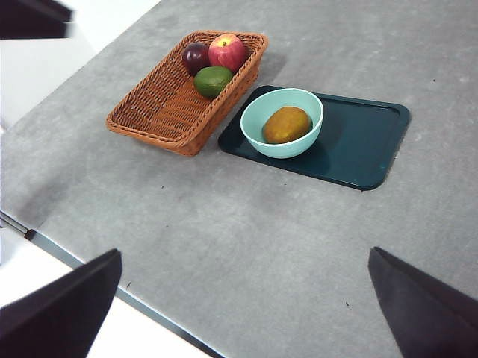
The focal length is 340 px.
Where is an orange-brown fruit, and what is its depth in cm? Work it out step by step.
Position in the image: (286, 125)
Edges: (264, 136), (307, 114)
Size in the image = sqrt((307 - 264)^2 + (136 - 114)^2) = 48 px
Physical size: about 7.1 cm
Depth = focal length * physical size / size in the image = 340 * 7.1 / 48 = 50.3 cm
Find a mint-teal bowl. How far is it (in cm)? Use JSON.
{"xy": [302, 146], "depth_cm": 44.9}
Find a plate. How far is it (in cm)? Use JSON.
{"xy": [358, 142], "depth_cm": 48.8}
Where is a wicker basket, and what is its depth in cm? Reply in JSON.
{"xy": [161, 112], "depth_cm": 64.4}
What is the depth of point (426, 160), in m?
0.446
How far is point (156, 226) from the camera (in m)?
0.494
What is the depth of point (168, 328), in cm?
39.9
